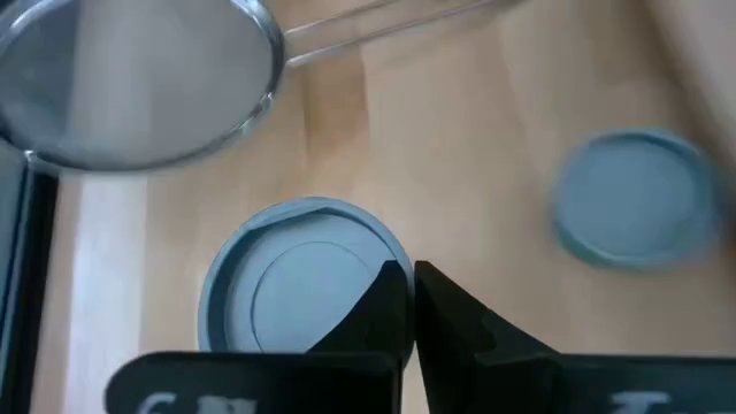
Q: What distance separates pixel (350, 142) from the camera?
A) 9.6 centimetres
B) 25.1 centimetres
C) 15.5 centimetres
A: B
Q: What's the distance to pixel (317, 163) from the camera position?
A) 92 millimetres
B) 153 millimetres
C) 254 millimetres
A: C
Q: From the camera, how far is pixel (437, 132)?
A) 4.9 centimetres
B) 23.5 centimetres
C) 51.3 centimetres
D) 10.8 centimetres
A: B
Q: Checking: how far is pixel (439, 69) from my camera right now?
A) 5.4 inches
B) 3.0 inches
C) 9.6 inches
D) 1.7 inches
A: C
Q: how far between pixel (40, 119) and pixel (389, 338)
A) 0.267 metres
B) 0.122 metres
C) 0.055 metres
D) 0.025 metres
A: A
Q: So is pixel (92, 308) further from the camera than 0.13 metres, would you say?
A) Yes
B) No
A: A
